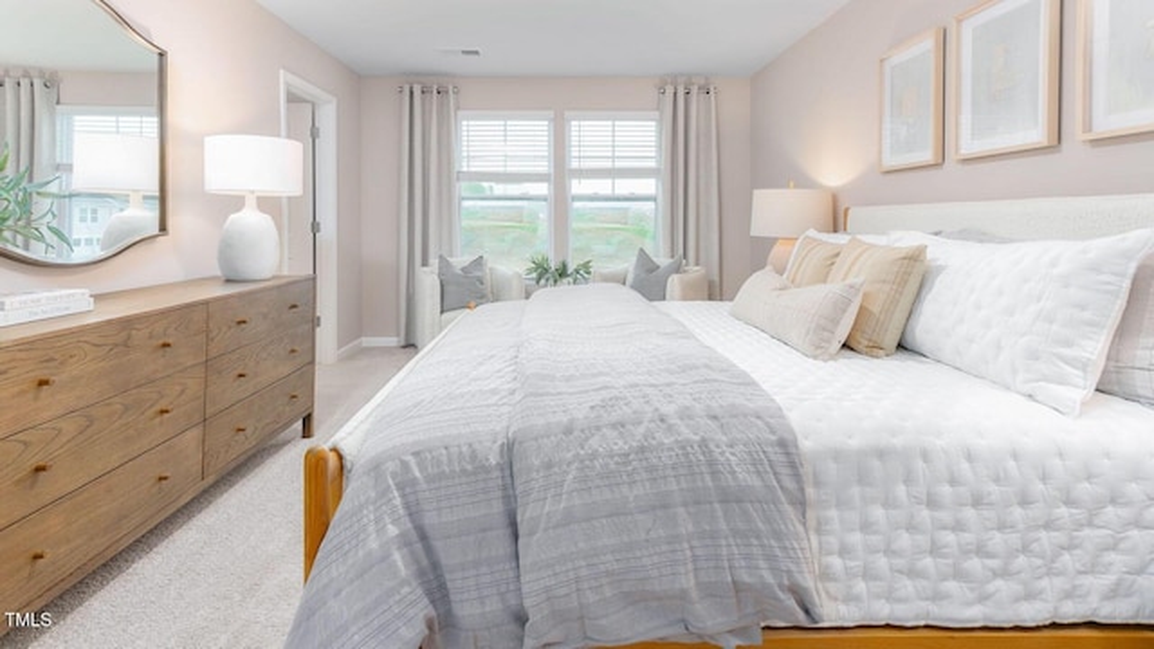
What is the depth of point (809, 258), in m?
2.852
